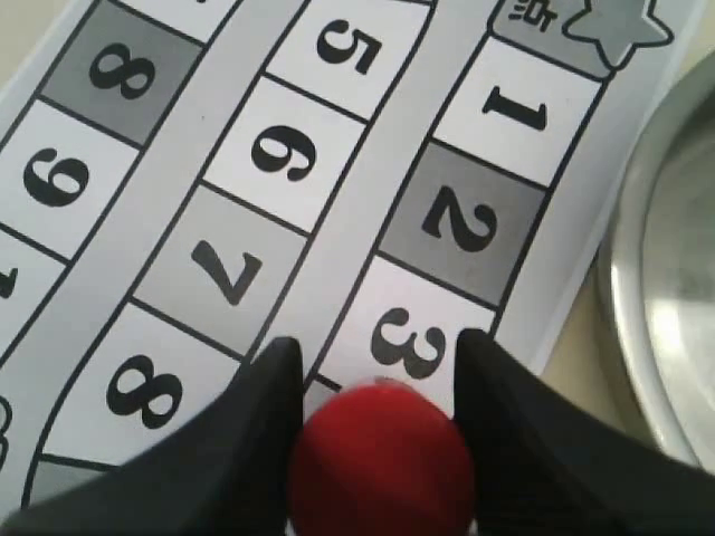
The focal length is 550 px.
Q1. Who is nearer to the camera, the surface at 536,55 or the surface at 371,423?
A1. the surface at 371,423

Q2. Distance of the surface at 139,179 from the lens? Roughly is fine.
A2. 0.19 meters

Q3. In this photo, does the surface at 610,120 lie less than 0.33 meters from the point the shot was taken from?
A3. yep

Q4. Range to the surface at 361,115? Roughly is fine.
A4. 0.20 meters

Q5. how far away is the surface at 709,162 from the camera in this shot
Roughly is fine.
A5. 0.19 meters

